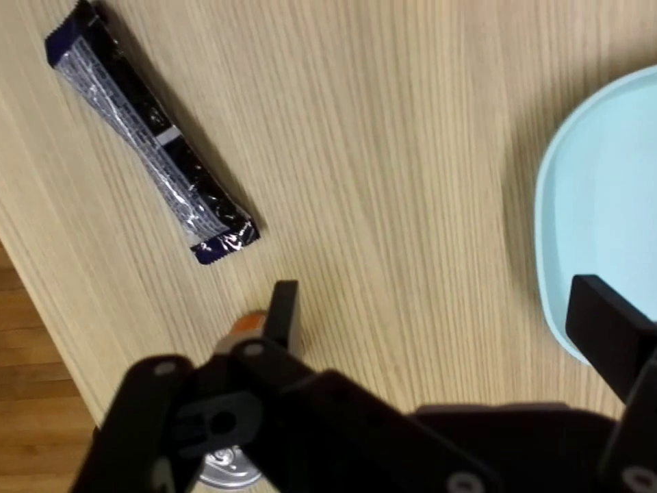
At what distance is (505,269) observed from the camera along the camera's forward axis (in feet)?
1.048

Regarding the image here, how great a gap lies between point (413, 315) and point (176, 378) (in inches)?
10.11

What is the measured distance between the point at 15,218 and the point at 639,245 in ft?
1.351

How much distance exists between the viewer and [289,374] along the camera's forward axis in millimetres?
103

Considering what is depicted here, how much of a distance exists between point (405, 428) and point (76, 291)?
1.160 ft

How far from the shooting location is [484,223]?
30.9cm

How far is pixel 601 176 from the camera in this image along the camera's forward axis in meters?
0.286

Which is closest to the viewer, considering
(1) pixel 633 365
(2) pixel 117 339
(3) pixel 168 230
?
(1) pixel 633 365

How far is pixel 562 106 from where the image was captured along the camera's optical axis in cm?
27.4

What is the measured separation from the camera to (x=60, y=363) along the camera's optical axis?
1415 mm

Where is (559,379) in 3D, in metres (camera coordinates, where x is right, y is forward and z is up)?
(0.162, 0.348, -0.093)

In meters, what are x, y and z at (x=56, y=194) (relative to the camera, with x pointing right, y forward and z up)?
(-0.184, 0.342, 0.035)

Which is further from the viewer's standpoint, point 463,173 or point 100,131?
point 100,131

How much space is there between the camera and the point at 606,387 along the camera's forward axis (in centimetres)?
34.6

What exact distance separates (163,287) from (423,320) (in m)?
0.186

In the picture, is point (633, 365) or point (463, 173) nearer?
point (633, 365)

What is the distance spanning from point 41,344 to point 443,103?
1.445 meters

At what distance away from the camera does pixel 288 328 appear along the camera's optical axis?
126 mm

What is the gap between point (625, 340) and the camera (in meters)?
0.124

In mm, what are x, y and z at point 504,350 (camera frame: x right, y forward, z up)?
(122, 344, -72)

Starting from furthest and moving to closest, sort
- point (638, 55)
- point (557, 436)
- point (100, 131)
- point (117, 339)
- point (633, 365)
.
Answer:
point (117, 339), point (100, 131), point (638, 55), point (633, 365), point (557, 436)

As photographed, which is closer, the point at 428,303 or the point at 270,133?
the point at 270,133

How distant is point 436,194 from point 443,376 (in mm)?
138
